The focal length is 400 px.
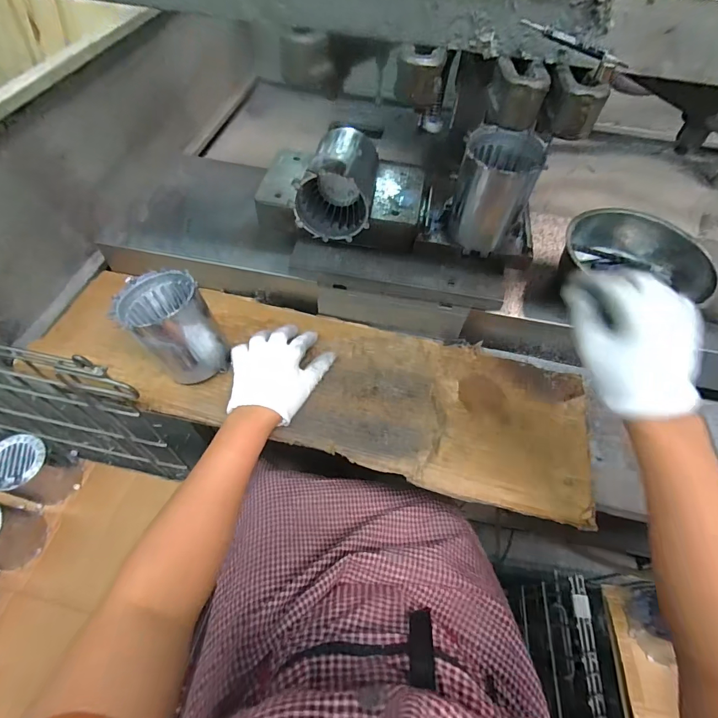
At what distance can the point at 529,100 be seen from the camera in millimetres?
246

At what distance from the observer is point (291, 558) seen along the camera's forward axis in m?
0.545

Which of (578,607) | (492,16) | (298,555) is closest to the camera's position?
(492,16)

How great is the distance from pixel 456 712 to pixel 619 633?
1.661ft

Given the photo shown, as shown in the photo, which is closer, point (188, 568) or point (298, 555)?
point (188, 568)

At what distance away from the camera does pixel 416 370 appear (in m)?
0.552

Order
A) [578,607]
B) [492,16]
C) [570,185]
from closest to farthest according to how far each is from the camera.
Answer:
[492,16] → [578,607] → [570,185]

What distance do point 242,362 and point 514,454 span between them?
0.358 meters

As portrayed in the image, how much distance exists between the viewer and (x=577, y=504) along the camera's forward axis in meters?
0.445

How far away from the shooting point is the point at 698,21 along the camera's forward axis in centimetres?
22.8

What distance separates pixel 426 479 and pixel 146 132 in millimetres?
733

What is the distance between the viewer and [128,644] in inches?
11.68

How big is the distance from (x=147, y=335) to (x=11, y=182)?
302mm

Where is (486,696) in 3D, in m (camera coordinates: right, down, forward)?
(0.119, 0.313, 0.371)

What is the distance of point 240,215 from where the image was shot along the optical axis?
0.620m

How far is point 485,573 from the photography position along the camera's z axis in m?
0.548

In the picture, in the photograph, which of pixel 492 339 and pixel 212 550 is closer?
pixel 212 550

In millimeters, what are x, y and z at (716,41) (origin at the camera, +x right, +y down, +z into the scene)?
(210, -186, 234)

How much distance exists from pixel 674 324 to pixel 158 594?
478 mm

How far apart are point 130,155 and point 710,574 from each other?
0.904 m

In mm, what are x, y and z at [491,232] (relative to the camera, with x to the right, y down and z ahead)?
(168, -160, 507)

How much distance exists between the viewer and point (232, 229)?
609 mm

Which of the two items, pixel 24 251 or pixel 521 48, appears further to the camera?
pixel 24 251
